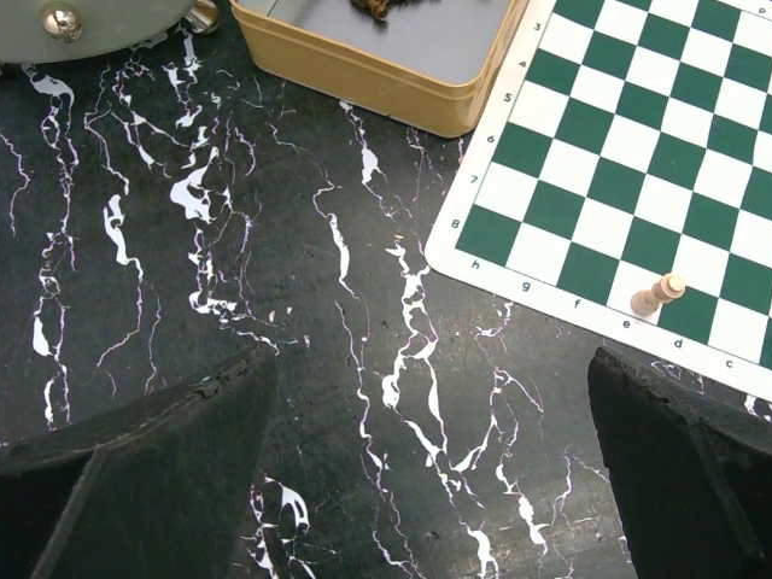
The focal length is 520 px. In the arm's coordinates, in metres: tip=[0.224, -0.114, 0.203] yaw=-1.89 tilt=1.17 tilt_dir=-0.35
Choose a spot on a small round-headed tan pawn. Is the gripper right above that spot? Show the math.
Small round-headed tan pawn: pixel (667, 290)
Going straight down, the gripper lands at: (412, 408)
Gap right in the picture ≈ 0.153 m
Gap up in the picture ≈ 0.069 m
Picture right, in the arm's axes = (cos(yaw), sin(yaw)) = (cos(-1.89), sin(-1.89)) = (-0.314, -0.949)
Picture up, in the arm's axes = (-sin(yaw), cos(yaw)) = (0.949, -0.314)
Move = gap right · picture right + gap up · picture up = 0.153 · (-0.314, -0.949) + 0.069 · (0.949, -0.314) = (0.017, -0.167) m
Goal = tip + move = (0.224, -0.114) + (0.017, -0.167) = (0.241, -0.281) m
Distance to move = √(0.017² + (-0.167)²) = 0.168 m
Lined up (within 0.02 m)? 0.168 ≥ 0.02, so no
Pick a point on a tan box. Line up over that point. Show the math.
Tan box: pixel (436, 103)
Going straight down, the gripper lands at: (412, 408)
Gap right in the picture ≈ 0.010 m
Gap up in the picture ≈ 0.198 m
Picture right, in the arm's axes = (cos(yaw), sin(yaw)) = (cos(-1.89), sin(-1.89)) = (-0.314, -0.949)
Picture up, in the arm's axes = (-sin(yaw), cos(yaw)) = (0.949, -0.314)
Move = gap right · picture right + gap up · picture up = 0.010 · (-0.314, -0.949) + 0.198 · (0.949, -0.314) = (0.185, -0.072) m
Goal = tip + move = (0.224, -0.114) + (0.185, -0.072) = (0.409, -0.186) m
Distance to move = √(0.185² + (-0.072)²) = 0.199 m
Lined up already (within 0.02 m)? 0.199 ≥ 0.02, so no
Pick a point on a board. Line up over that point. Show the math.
Board: pixel (699, 138)
Going straight down, the gripper lands at: (412, 408)
Gap right in the picture ≈ 0.215 m
Gap up in the picture ≈ 0.204 m
Picture right, in the arm's axes = (cos(yaw), sin(yaw)) = (cos(-1.89), sin(-1.89)) = (-0.314, -0.949)
Picture up, in the arm's axes = (-sin(yaw), cos(yaw)) = (0.949, -0.314)
Move = gap right · picture right + gap up · picture up = 0.215 · (-0.314, -0.949) + 0.204 · (0.949, -0.314) = (0.126, -0.268) m
Goal = tip + move = (0.224, -0.114) + (0.126, -0.268) = (0.350, -0.382) m
Distance to move = √(0.126² + (-0.268)²) = 0.296 m
Lined up already (within 0.02 m)? 0.296 ≥ 0.02, so no
